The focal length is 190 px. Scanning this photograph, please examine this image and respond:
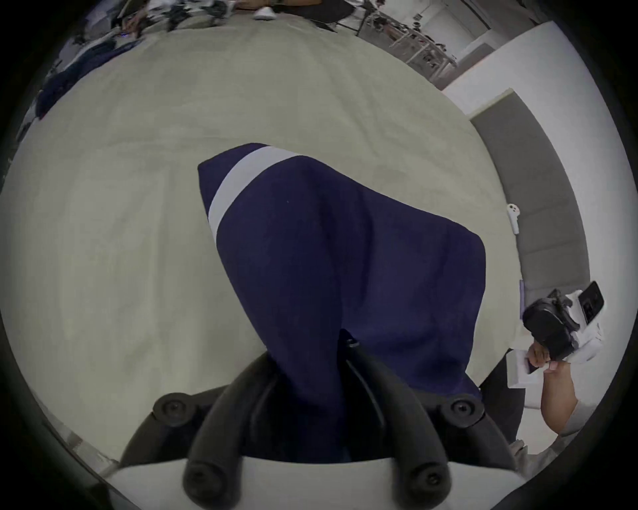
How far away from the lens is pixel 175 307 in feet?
0.38

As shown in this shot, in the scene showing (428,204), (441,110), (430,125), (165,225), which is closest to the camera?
(165,225)

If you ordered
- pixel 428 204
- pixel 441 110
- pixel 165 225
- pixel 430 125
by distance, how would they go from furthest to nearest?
pixel 441 110 > pixel 430 125 > pixel 428 204 > pixel 165 225

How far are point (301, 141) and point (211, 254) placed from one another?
0.15 m

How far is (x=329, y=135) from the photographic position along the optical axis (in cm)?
19.5

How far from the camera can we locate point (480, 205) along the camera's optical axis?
359 millimetres

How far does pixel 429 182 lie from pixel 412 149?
0.06 m

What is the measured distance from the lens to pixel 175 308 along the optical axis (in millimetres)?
115

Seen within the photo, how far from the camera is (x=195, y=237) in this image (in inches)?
5.10

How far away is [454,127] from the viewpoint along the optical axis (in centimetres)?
42.4

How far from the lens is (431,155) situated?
0.29 meters

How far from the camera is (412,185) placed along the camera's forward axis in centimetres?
23.9

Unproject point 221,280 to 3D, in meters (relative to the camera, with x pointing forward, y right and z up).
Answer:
(0.133, -0.075, -0.019)

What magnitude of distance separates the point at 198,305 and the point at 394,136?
337 millimetres

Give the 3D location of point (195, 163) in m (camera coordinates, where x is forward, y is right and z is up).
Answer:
(0.135, -0.112, 0.084)

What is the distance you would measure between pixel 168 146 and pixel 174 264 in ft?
0.39

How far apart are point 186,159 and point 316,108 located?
17.1cm

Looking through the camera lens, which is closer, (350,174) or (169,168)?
(169,168)

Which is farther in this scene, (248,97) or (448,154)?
(448,154)

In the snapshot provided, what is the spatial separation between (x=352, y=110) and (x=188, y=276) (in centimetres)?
29.2

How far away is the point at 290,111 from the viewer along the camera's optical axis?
0.596 ft

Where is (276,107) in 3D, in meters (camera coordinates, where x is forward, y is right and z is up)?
(0.176, -0.050, 0.177)

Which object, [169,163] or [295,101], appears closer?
[169,163]
